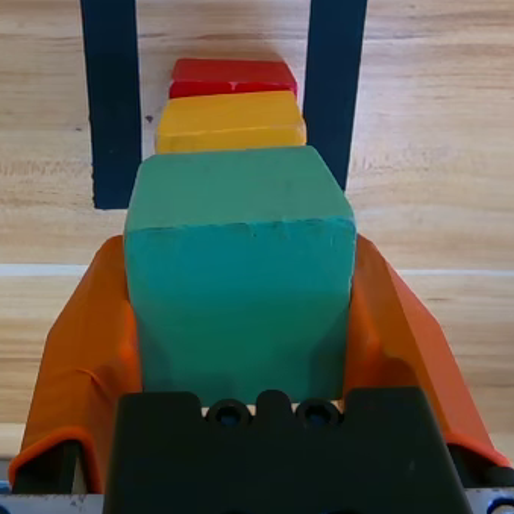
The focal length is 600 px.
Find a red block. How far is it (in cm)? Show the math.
Position in the image: (232, 78)
Edge pixels: (172, 78), (294, 78)
Size in the image = 294 - 172 = 122 px
Actual size ≈ 4.1 cm
Distance = focal length * actual size / size in the image = 600 * 4.1 / 122 = 20.2 cm
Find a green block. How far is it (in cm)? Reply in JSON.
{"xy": [235, 260], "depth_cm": 11.1}
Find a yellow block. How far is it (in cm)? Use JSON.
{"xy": [229, 125], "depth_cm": 15.6}
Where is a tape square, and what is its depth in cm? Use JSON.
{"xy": [114, 64], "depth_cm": 22.2}
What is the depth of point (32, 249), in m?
0.256
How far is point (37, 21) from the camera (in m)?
0.217
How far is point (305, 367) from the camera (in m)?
0.122
